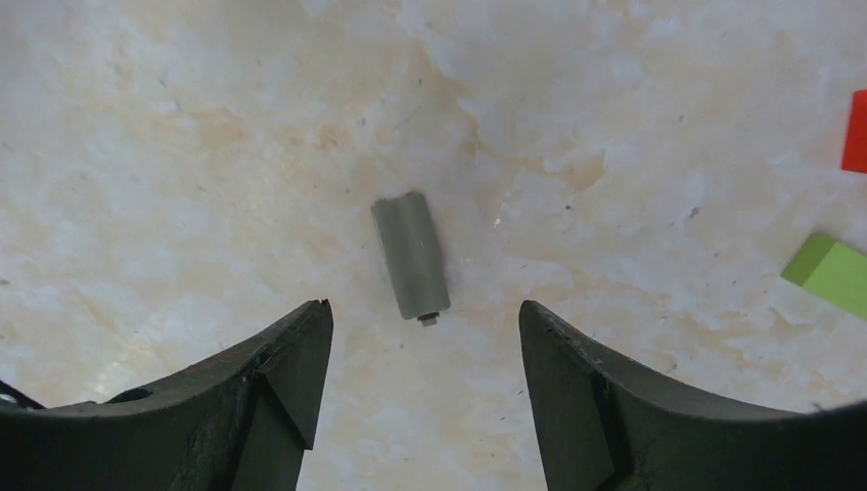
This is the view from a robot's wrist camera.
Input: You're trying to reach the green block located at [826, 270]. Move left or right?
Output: Right.
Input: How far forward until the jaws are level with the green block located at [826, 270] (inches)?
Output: Around 1.7 in.
